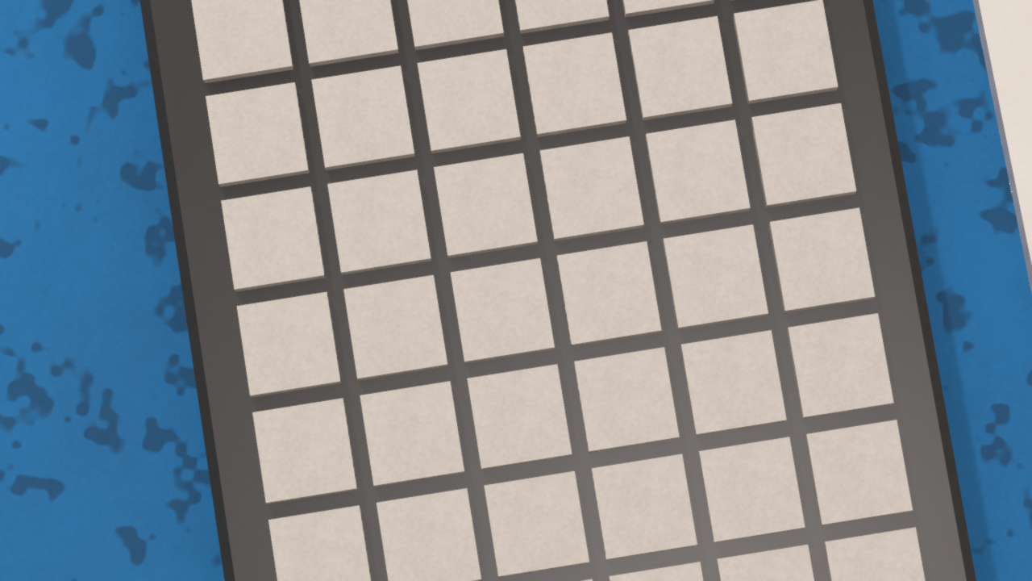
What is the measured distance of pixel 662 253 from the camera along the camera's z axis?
1.889 ft

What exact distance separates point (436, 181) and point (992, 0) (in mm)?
107

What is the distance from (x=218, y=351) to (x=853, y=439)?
0.369 feet

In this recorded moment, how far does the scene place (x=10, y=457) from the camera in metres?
0.585

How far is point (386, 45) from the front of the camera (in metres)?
0.578

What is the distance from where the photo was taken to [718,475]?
0.567m

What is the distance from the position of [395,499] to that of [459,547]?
0.015 m

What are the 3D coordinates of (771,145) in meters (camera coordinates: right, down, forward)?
(0.045, -0.026, 0.575)

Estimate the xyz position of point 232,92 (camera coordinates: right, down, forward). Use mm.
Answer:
(-50, -35, 577)

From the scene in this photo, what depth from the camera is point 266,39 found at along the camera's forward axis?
578 mm

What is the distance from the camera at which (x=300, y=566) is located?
0.565 meters

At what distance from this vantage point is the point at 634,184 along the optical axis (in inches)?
22.61

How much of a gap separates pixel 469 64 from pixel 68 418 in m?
0.096

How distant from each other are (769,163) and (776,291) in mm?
23

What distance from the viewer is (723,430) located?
0.569 m

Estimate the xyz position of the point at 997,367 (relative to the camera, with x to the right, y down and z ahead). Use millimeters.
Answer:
(87, 14, 587)

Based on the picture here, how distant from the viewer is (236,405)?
57.2cm

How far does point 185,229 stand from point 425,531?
2.71 inches
